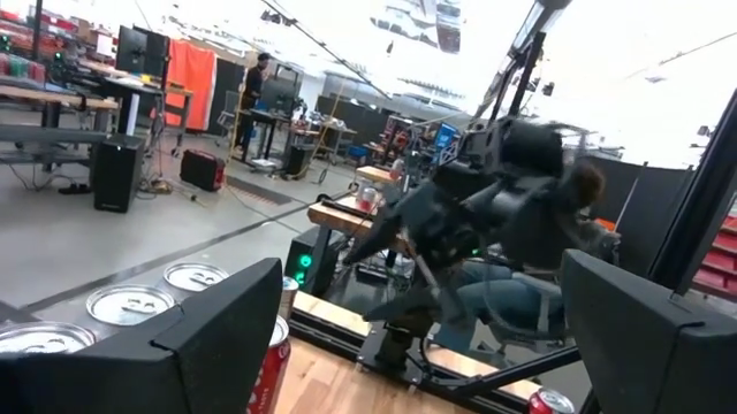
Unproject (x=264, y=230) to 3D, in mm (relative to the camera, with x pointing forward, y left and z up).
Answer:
(3544, 1011, -195)

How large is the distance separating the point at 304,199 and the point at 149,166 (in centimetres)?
176.6

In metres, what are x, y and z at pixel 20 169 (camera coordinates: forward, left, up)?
(3.246, 3.082, 0.356)

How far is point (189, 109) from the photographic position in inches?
205.34

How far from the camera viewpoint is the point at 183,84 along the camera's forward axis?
5.127 m

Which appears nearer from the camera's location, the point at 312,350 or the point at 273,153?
the point at 312,350

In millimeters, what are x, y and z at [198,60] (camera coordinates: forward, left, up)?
(5154, 2395, 2086)

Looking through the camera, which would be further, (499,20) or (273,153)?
(273,153)

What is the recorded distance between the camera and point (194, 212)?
3522 mm

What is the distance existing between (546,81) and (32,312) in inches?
202.06

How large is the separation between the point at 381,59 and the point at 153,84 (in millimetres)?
2892

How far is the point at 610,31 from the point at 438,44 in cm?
200.5

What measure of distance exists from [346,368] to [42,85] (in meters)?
3.416

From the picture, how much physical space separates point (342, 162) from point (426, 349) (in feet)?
15.839

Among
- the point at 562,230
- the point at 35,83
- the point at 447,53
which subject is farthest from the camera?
the point at 447,53

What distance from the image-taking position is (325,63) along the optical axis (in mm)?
5316

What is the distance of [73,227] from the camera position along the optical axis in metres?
2.615

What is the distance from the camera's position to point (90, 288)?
6.663ft

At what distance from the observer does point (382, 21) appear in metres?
5.092

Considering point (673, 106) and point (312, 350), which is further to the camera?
point (673, 106)

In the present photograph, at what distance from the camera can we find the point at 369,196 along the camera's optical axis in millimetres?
2075

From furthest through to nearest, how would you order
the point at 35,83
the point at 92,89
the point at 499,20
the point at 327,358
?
the point at 499,20
the point at 92,89
the point at 35,83
the point at 327,358

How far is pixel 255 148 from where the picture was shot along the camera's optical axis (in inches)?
215.54
